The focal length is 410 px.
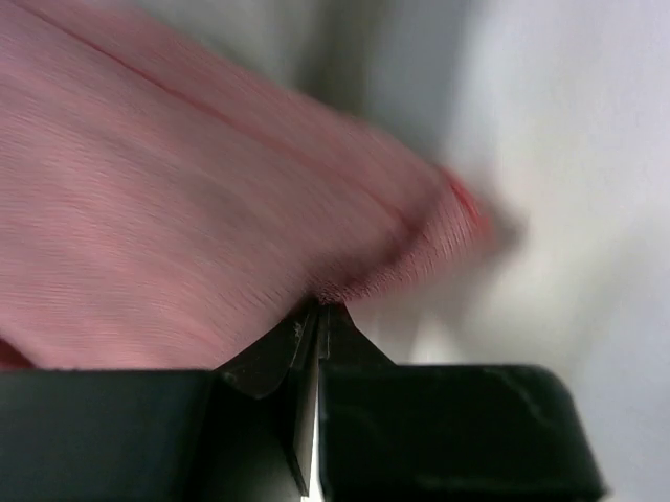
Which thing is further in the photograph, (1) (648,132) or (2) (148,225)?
(2) (148,225)

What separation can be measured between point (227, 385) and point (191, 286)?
0.116 metres

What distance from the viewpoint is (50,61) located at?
13.4 cm

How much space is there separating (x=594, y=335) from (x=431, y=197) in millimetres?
67

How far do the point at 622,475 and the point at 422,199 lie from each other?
0.113 m

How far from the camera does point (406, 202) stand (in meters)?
0.128

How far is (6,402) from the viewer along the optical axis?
0.108 feet

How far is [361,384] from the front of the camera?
3.4 cm

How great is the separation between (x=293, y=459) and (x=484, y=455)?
0.047 metres

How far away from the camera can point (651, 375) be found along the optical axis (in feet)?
0.383

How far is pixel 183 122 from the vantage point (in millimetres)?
133

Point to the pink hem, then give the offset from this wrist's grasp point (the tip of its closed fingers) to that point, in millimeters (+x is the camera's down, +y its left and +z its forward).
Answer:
(187, 209), offset (-32, 45, -10)

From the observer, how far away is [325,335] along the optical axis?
101 millimetres

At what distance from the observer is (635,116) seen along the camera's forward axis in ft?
0.317

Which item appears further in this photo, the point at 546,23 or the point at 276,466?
the point at 546,23

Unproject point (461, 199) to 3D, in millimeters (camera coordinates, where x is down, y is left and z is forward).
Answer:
(-18, -39, 128)

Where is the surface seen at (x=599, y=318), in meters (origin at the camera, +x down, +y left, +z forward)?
(0.019, -0.080, 0.124)

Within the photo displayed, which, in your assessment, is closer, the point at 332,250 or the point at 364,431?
the point at 364,431
